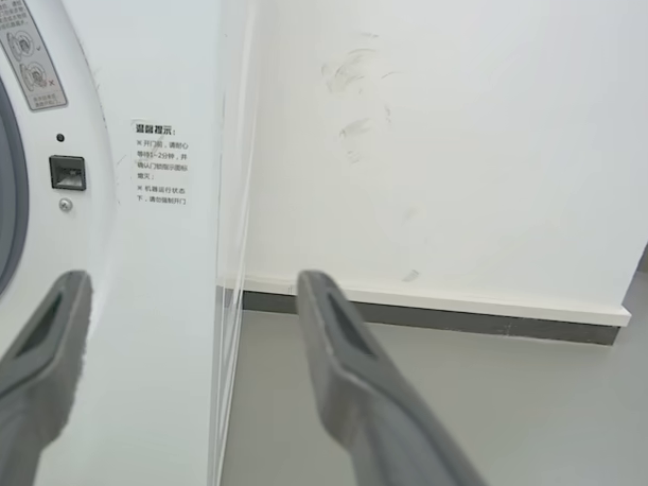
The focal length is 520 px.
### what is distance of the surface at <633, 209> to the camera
About 97.0 centimeters

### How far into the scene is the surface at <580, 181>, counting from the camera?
About 94.7 centimeters

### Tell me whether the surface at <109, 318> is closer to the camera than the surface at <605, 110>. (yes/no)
Yes

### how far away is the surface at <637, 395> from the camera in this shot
About 97.6 centimeters

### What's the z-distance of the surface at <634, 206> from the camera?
About 96.9 centimeters

